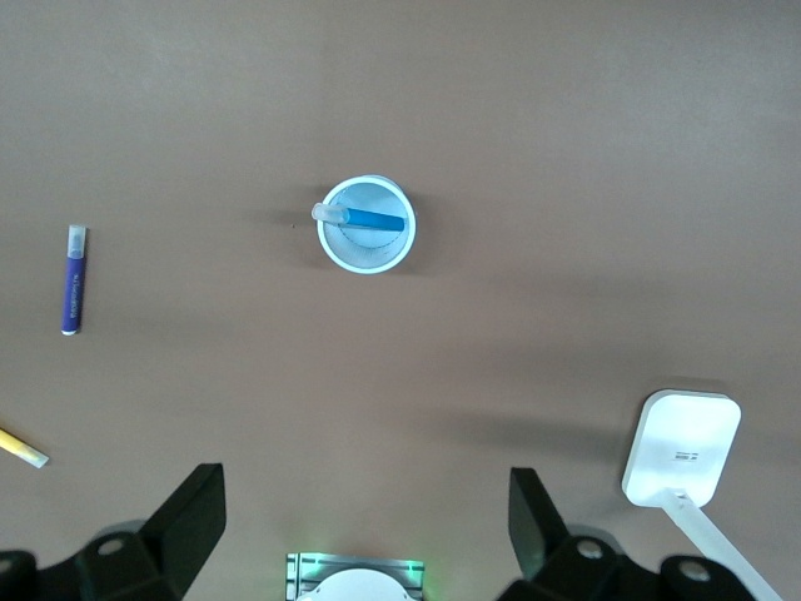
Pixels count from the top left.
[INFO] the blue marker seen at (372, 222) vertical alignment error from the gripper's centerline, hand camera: up by 10.2 cm
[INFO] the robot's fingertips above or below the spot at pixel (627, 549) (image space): above
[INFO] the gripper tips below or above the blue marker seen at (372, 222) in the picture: below
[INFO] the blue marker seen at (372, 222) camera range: 48.6 cm
